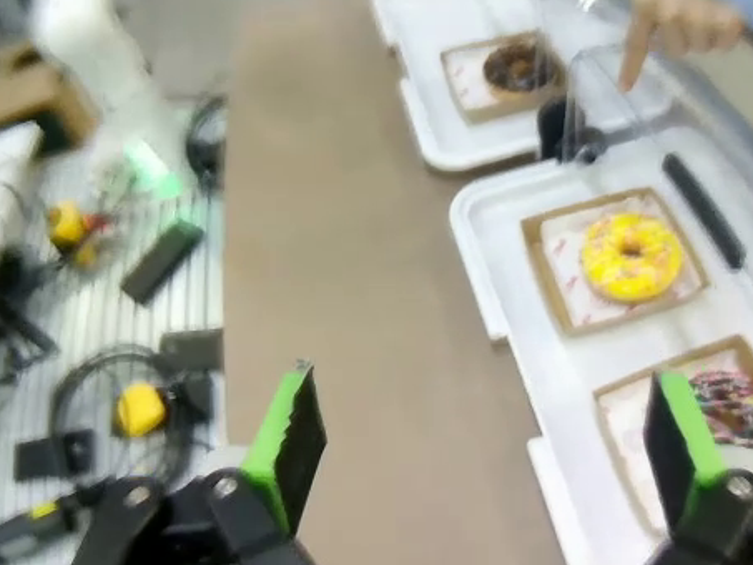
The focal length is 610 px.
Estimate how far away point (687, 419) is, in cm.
10.8
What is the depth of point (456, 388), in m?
0.514
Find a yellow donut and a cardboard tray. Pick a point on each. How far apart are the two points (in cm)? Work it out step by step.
Yellow donut: at (632, 255), depth ≈ 53.9 cm
Cardboard tray: at (532, 226), depth ≈ 58.2 cm
Offset across the image ≈ 9.1 cm
Depth offset = 58.2 − 53.9 = 4.3 cm
Straight-line distance = √(offset across the image² + depth offset²) = √(9.1² + 4.3²) = 10.1 cm
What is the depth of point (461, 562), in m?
0.417
